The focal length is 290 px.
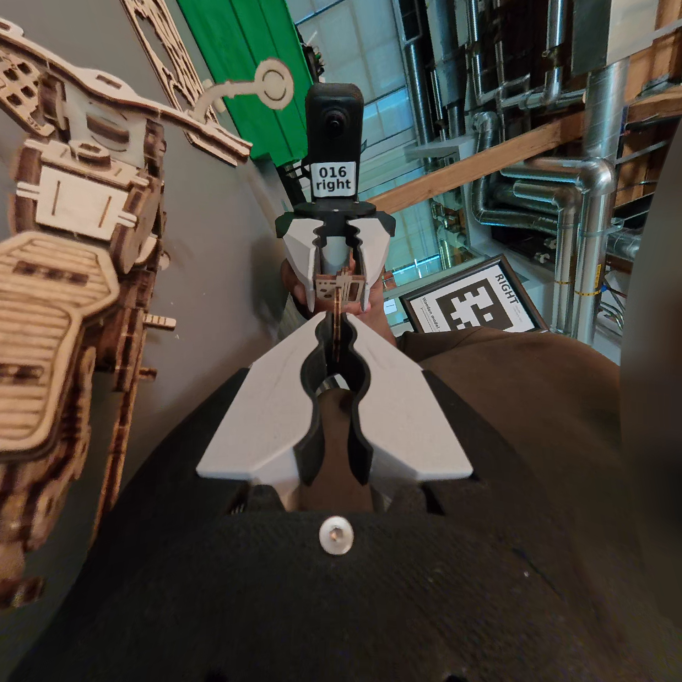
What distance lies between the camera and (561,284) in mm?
2617

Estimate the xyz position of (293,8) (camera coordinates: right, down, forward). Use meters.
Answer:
(-0.810, -5.631, 4.849)

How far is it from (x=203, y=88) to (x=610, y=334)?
3.758 metres

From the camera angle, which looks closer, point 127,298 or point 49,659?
point 49,659

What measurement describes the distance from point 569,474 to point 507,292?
0.687 m

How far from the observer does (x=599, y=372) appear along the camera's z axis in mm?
259

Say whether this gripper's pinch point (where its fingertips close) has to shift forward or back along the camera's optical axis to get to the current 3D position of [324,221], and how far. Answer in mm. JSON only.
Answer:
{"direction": "forward", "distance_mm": 63}

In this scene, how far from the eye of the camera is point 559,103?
2401mm

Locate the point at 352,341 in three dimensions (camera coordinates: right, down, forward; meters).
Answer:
(0.005, 0.000, 0.112)

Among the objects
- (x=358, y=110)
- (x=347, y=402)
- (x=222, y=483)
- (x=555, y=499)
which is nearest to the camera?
(x=222, y=483)

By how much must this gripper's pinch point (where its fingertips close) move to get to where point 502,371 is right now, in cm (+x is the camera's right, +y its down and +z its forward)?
(16.3, 4.5, 13.5)

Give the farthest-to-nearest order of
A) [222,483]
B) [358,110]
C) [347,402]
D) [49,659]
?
[347,402]
[358,110]
[222,483]
[49,659]

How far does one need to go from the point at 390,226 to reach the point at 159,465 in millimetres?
198

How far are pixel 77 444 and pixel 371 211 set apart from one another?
235 mm

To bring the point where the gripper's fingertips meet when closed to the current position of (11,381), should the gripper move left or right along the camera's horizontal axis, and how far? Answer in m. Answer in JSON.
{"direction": "left", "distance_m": 0.043}

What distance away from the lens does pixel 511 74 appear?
134.29 inches

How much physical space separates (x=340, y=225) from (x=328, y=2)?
7156mm

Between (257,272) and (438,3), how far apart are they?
5.688 metres

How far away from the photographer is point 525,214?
316.2 centimetres

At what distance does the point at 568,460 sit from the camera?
0.674 feet

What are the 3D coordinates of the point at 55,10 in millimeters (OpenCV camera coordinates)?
(-124, -144, 124)

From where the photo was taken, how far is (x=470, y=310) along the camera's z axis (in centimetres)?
78.5

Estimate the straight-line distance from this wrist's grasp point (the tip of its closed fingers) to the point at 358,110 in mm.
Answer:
174

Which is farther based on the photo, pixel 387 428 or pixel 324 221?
pixel 324 221

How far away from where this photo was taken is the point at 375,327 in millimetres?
359

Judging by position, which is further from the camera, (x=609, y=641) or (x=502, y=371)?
(x=502, y=371)

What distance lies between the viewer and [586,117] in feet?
6.764
